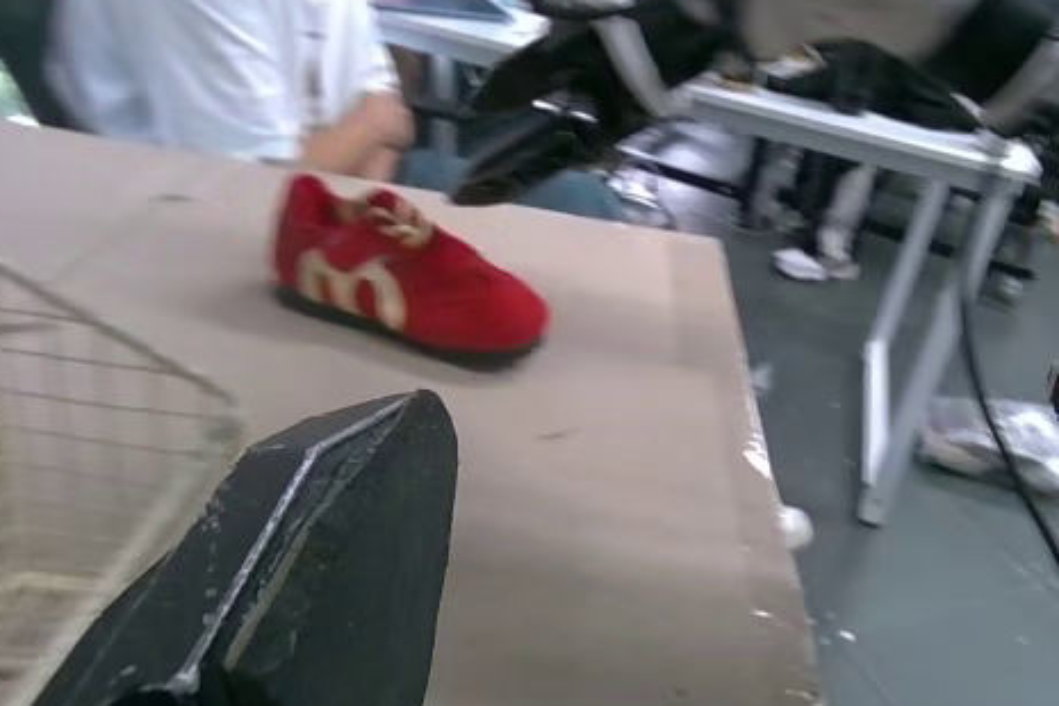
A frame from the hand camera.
> Estimate the red shoe's real width, not how big it looks in the image. (Unit: centimeters) Answer in JSON.
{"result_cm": 6.1}
> I'd like the real length of the red shoe, please. (Unit: centimeters) Answer in JSON.
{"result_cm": 14.9}
